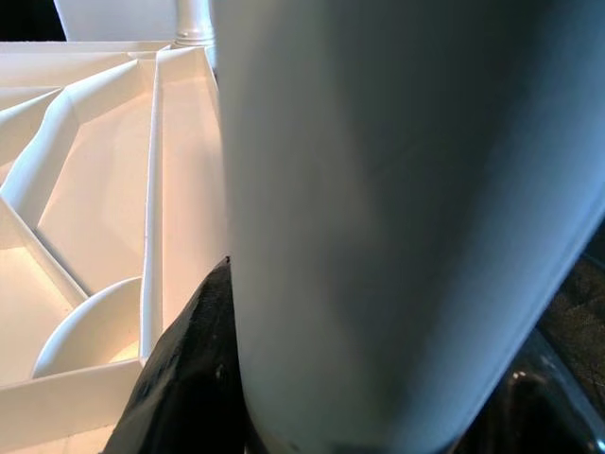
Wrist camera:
The distance from the camera to the leg seen at (397, 189) is 0.048 m.
The actual distance between the spot at pixel (537, 365) and the leg seen at (397, 189) is close to 0.041 m.
Comparing the spot at pixel (403, 91) with the spot at pixel (72, 21), the object at greater depth is the spot at pixel (72, 21).
Relative to the camera, the spot at pixel (537, 365) sits at a depth of 0.062 m.
